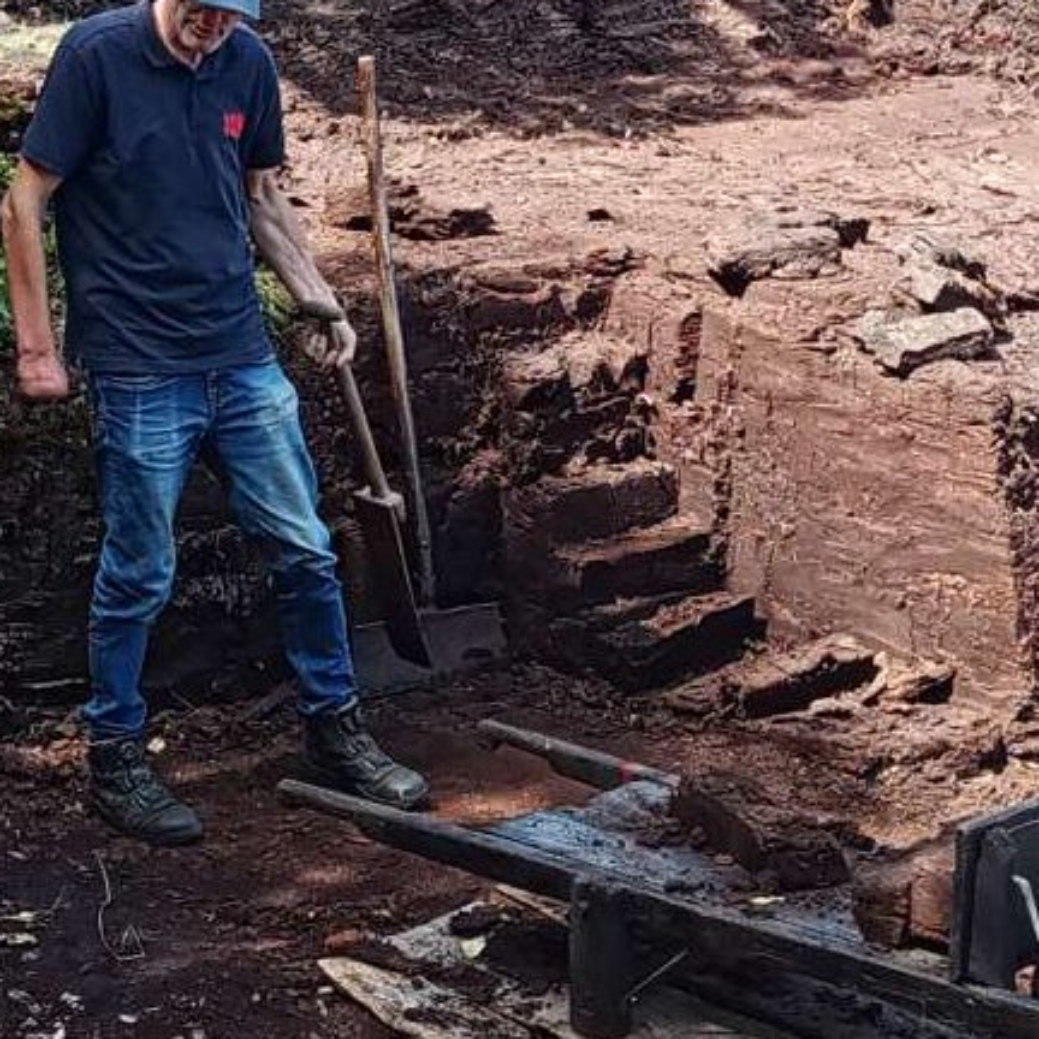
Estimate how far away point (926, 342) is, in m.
6.719
